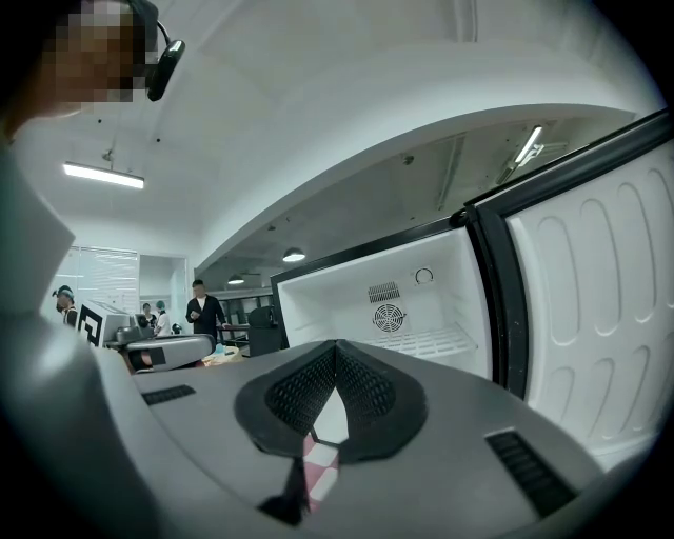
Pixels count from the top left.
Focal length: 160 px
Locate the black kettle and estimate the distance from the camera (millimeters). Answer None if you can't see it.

None

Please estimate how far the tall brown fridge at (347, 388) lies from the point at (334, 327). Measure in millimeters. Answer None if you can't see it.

None

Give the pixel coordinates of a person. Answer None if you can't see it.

(203, 311)

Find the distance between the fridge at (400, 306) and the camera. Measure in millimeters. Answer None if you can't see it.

426

